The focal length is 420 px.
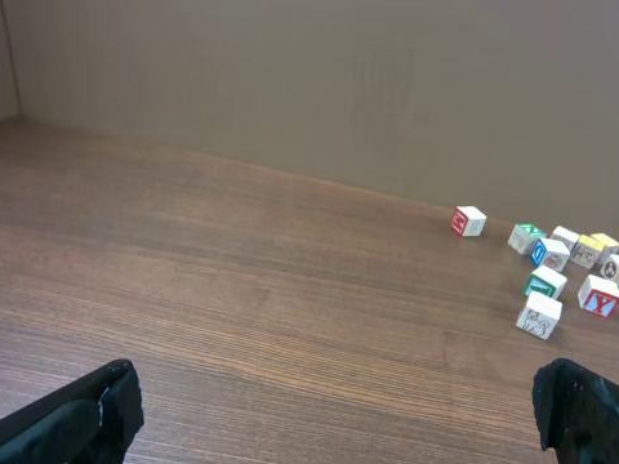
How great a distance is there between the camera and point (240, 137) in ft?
2.09

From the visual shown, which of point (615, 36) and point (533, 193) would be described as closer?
point (615, 36)

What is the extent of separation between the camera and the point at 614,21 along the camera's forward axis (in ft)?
1.53

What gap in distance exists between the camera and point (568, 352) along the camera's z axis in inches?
14.56

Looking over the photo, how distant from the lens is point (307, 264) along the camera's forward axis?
0.44 m

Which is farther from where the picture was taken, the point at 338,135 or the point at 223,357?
the point at 338,135

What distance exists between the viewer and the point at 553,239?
53.0cm

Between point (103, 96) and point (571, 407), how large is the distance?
711 mm

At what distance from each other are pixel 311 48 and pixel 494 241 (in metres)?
0.35

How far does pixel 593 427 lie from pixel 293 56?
565 millimetres

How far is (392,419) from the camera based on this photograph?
0.29m

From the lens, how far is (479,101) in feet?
1.78

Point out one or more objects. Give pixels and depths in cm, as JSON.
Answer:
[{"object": "plain wall", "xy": [383, 77], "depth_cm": 55.3}]

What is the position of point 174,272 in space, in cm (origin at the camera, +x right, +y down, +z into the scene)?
(-12.3, 3.7, 39.6)

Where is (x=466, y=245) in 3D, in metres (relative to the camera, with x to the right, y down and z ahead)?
(0.201, 0.017, 0.522)

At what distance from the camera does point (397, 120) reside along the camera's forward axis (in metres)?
0.58

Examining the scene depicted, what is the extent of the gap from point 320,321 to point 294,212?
202mm

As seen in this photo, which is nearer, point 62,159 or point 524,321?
point 524,321
